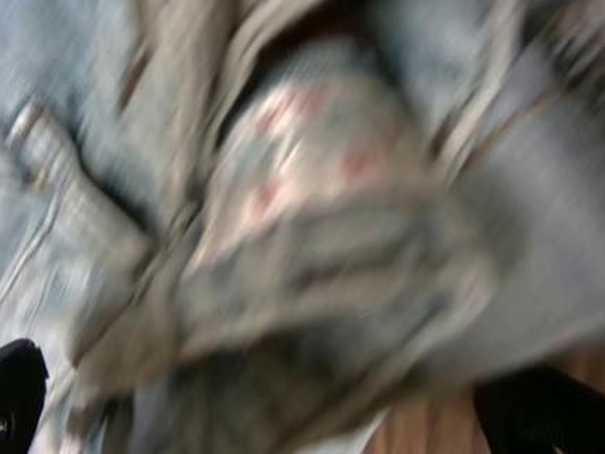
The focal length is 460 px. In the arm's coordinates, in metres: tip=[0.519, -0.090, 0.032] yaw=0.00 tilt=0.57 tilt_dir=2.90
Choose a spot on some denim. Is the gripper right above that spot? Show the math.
Denim: pixel (31, 71)
Where the gripper would land: (257, 366)
Gap right in the picture ≈ -0.063 m
Gap up in the picture ≈ 0.057 m
Picture right, in the arm's axes = (cos(yaw), sin(yaw)) = (cos(0.00), sin(0.00)) = (1.000, 0.000)
Picture up, in the arm's axes = (-sin(yaw), cos(yaw)) = (0.000, 1.000)
Move = gap right × picture right + gap up × picture up = -0.063 × (1.000, 0.000) + 0.057 × (0.000, 1.000) = (-0.063, 0.057) m
Goal = tip + move = (0.519, -0.090) + (-0.063, 0.057) = (0.456, -0.033) m
Length of the move = √((-0.063)² + 0.057²) = 0.085 m
Lined up (within 0.02 m)? 0.085 ≥ 0.02, so no
